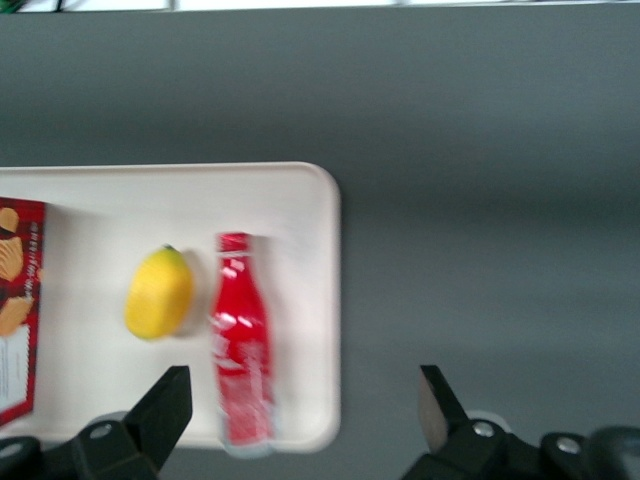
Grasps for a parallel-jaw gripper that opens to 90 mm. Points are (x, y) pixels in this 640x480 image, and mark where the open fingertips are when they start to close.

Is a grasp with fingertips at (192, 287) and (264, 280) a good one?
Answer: No

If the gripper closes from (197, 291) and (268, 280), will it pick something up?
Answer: No

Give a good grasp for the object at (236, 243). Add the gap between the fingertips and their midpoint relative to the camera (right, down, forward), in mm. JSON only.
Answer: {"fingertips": [[209, 340], [283, 336]], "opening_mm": 69, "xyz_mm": [-73, 91, 357]}

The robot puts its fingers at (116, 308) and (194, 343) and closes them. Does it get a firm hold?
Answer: Yes

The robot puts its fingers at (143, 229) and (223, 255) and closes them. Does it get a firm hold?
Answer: No

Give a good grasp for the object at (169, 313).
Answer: [[125, 278], [205, 306]]

